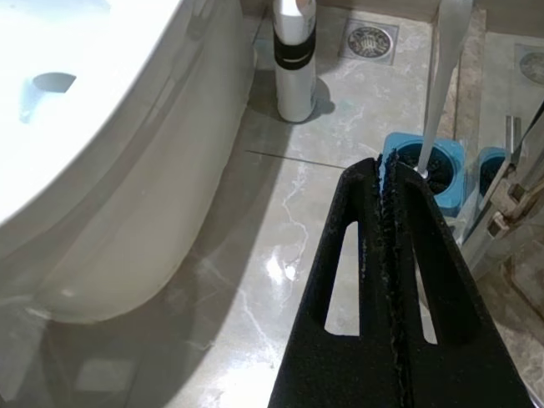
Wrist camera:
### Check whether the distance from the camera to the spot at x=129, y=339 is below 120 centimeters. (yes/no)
Yes

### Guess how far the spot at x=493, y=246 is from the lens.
Roughly 53.5 centimeters.

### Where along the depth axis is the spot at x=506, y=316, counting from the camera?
The depth is 67.0 centimeters.

